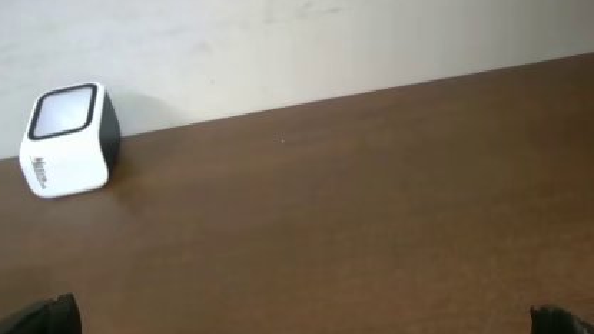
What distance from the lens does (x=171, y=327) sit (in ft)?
1.07

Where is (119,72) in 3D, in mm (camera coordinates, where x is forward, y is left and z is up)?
(594, 229, 122)

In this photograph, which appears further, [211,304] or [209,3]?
[209,3]

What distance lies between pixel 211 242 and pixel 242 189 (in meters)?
0.08

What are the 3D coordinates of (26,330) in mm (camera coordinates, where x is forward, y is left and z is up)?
(82, 48, -29)

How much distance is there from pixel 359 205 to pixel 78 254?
0.848 ft

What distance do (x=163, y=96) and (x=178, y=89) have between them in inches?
0.88

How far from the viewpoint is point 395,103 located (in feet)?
1.89

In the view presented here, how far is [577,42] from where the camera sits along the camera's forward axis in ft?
1.99

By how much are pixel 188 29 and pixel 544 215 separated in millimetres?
441

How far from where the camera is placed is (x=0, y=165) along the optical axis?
0.62 m

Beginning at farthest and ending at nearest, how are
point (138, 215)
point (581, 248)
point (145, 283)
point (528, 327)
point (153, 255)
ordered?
point (138, 215) → point (153, 255) → point (145, 283) → point (581, 248) → point (528, 327)

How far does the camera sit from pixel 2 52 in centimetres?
57.4

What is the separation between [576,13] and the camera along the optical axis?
585 mm

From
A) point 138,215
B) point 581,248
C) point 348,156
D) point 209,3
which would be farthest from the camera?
point 209,3

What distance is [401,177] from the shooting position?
438 millimetres

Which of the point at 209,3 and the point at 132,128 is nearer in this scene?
the point at 209,3

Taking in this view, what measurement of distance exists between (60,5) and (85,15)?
29 millimetres

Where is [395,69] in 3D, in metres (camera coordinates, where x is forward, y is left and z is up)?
(0.610, -0.130, 0.128)

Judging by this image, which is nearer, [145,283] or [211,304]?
[211,304]

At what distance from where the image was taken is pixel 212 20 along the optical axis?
22.30 inches

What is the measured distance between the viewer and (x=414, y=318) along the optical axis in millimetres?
297

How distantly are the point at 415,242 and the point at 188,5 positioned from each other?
39.2 cm
